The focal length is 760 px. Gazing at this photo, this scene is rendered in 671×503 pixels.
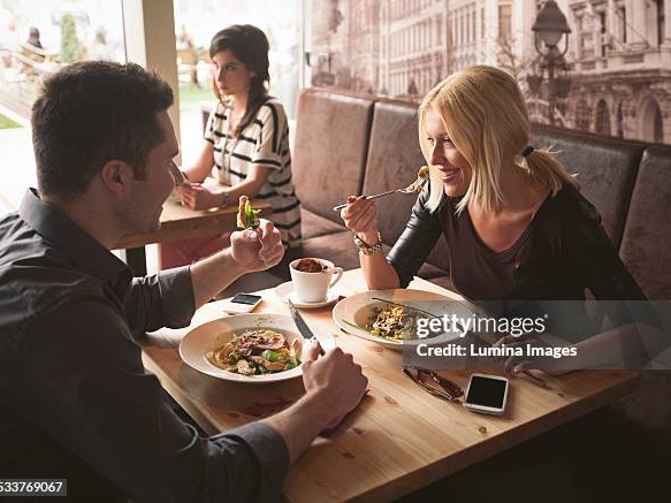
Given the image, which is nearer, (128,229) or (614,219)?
(128,229)

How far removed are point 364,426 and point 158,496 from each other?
37 centimetres

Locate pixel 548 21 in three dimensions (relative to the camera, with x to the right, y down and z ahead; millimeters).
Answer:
(795, -859, 2830)

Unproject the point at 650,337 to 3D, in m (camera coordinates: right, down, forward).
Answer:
(0.66, 0.18, 1.59)

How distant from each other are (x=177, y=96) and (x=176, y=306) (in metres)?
2.49

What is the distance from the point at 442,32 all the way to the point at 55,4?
1900 millimetres

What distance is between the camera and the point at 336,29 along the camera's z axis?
4180mm

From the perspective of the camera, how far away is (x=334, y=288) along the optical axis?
1.90m

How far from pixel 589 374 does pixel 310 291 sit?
642 millimetres

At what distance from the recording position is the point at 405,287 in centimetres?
198

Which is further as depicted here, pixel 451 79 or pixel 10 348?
pixel 451 79

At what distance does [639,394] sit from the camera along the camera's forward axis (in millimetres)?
2023

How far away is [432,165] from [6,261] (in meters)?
1.09

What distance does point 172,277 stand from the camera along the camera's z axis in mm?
1655

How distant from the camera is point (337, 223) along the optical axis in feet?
11.9

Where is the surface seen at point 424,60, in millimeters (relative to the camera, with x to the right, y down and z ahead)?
(417, -899, 3570)

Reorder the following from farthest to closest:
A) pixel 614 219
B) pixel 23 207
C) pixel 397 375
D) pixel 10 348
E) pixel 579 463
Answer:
pixel 614 219
pixel 579 463
pixel 397 375
pixel 23 207
pixel 10 348

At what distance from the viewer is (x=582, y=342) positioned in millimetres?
1538

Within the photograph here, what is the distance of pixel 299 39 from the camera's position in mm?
4489

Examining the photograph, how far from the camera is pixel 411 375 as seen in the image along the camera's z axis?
1.45 meters

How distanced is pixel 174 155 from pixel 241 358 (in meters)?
0.42

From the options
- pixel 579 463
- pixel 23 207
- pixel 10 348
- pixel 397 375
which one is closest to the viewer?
pixel 10 348

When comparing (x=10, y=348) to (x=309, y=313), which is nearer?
(x=10, y=348)
